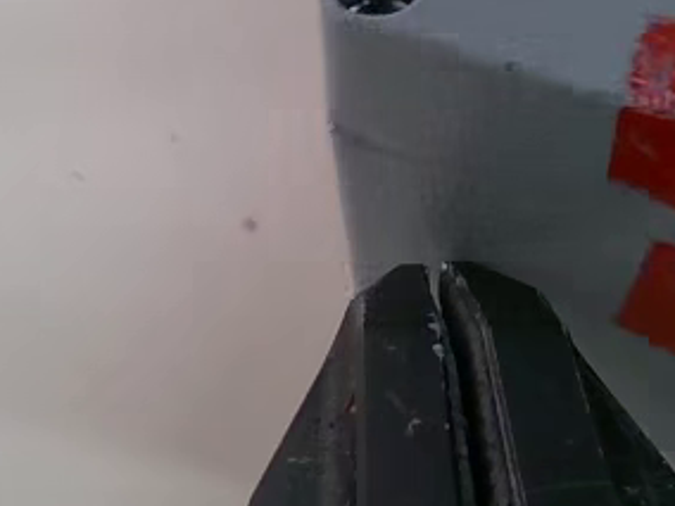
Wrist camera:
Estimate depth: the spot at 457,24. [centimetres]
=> 7.2 centimetres.
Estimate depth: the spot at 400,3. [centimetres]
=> 7.7 centimetres.
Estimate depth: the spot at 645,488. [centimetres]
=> 7.0 centimetres.
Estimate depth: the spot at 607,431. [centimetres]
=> 7.5 centimetres.
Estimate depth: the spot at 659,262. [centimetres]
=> 7.9 centimetres.
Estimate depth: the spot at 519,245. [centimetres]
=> 8.5 centimetres.
